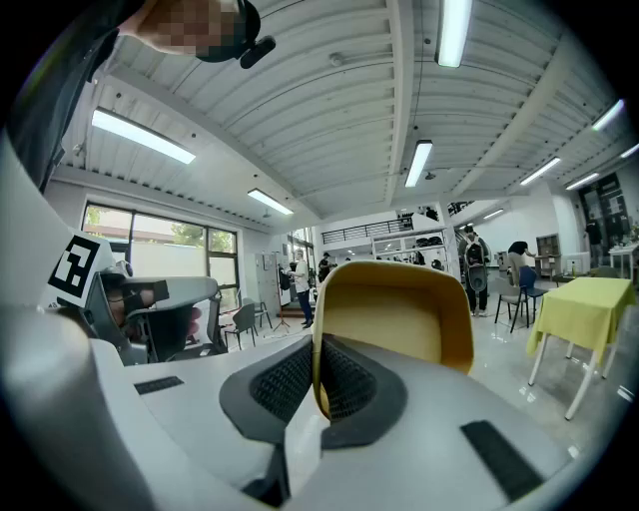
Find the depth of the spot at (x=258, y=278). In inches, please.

143.0

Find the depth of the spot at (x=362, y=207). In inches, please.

160.1

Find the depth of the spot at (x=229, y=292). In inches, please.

136.3

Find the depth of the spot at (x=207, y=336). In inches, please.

84.8

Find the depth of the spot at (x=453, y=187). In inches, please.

117.0

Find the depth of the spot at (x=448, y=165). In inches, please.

84.6

